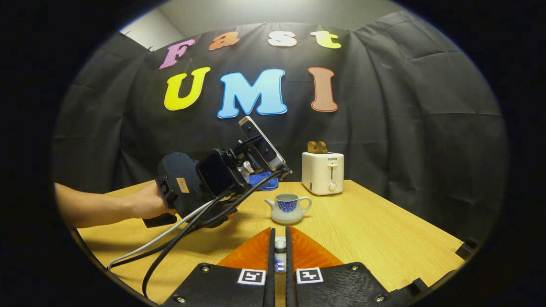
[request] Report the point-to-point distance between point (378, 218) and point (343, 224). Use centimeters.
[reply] ~10.3 centimetres
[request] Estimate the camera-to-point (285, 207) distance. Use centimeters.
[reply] ~32.6 centimetres
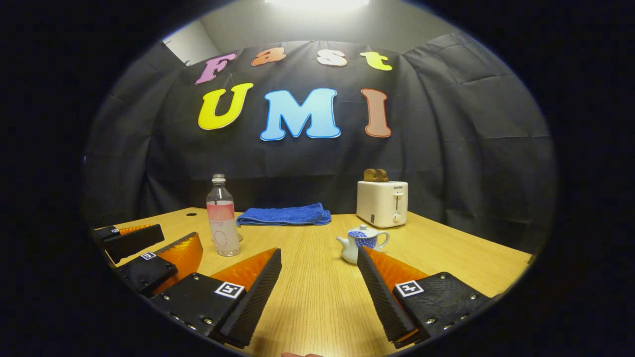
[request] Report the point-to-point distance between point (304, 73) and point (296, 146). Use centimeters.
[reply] ~48.9 centimetres
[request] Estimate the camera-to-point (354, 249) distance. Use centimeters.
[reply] ~26.6 centimetres
